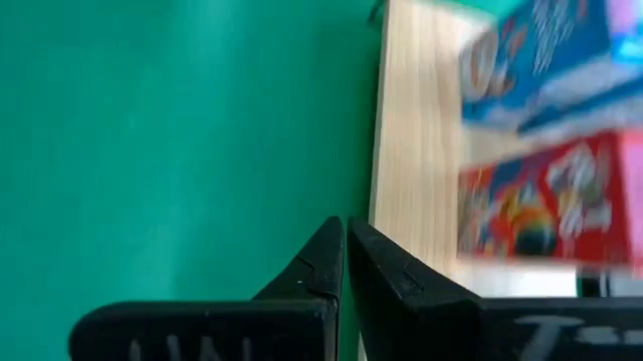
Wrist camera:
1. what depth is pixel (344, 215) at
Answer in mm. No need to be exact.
288
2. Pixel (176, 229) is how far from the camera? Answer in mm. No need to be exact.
251
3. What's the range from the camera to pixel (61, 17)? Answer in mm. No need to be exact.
257
